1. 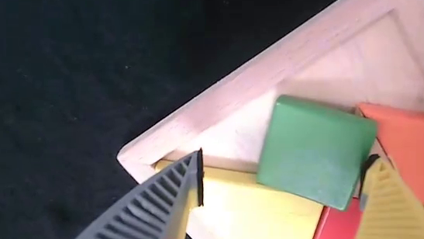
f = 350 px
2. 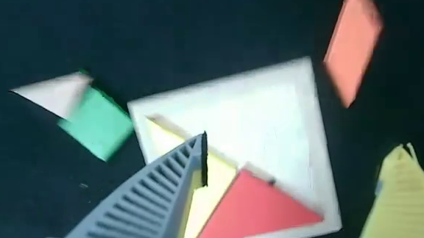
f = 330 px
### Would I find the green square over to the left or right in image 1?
right

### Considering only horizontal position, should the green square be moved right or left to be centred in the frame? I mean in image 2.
right

